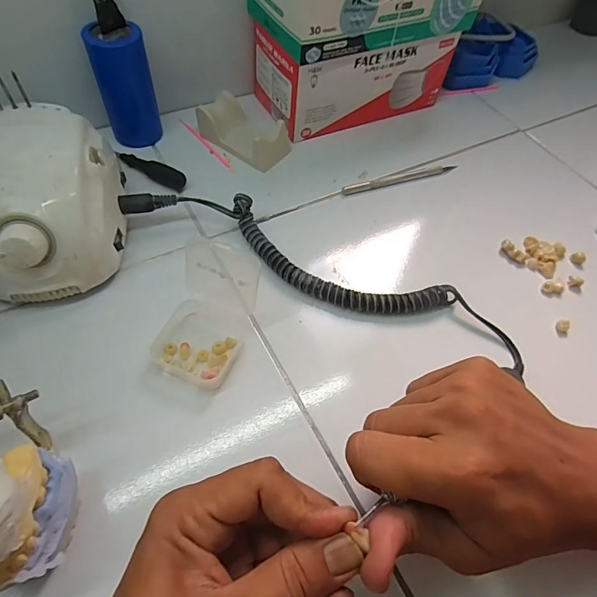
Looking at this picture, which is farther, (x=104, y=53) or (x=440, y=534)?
(x=104, y=53)

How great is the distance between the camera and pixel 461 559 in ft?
0.622

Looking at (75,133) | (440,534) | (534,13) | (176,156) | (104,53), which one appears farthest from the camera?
(534,13)

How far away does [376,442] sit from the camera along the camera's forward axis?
0.651ft

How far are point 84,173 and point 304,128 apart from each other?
0.228 metres

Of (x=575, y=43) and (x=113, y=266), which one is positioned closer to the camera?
(x=113, y=266)

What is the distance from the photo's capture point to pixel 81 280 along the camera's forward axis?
306 mm

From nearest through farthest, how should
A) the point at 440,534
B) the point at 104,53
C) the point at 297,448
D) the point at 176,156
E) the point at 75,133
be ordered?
1. the point at 440,534
2. the point at 297,448
3. the point at 75,133
4. the point at 104,53
5. the point at 176,156

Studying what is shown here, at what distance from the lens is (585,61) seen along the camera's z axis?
650 mm

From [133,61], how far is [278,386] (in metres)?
0.315

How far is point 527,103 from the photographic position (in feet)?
2.316

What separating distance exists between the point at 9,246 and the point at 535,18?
788mm

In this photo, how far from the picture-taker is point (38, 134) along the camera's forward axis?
300 millimetres

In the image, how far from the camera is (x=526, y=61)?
531 mm

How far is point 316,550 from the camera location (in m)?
0.184

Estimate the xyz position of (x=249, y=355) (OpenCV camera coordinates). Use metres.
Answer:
(-0.037, 0.043, 0.307)

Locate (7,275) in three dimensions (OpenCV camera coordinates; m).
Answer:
(-0.204, -0.016, 0.288)

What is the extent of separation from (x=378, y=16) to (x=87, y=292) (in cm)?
34.3

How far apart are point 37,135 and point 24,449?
221 mm

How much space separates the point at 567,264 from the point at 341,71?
0.921ft

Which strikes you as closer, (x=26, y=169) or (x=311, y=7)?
(x=26, y=169)

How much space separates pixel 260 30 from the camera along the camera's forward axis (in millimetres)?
404

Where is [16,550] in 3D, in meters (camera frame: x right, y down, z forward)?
(-0.127, 0.114, 0.185)
